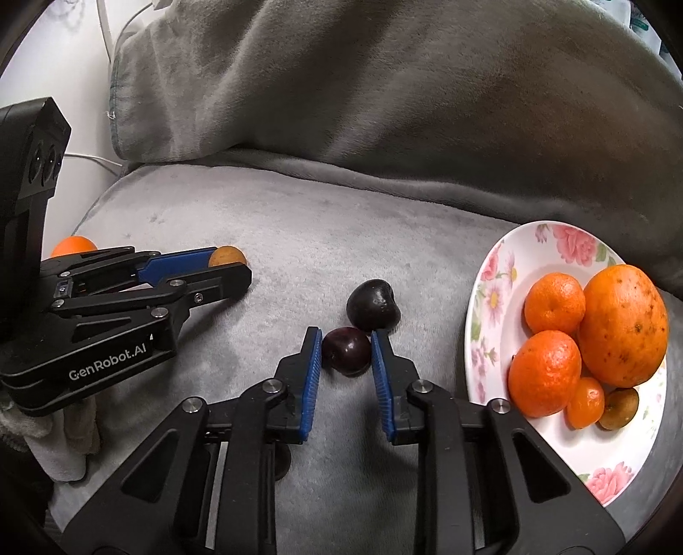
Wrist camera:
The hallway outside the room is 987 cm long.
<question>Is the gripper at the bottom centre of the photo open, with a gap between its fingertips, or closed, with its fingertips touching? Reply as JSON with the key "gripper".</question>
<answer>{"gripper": "open"}</answer>
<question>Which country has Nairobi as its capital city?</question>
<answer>Nairobi is the capital of Kenya.</answer>
<question>Estimate the camera's range to the plum @ (346, 351). Report lengths in centimeters.</question>
<answer>11.3</answer>
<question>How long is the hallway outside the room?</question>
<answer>The hallway is 987 cm long.</answer>
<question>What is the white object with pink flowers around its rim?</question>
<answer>It is a plate.</answer>
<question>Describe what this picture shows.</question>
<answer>Two black grippers with blue finger pads work over a grey cloth surface, one around a dark round item and the other holding a small brown one, beside a floral plate of orange fruit.</answer>
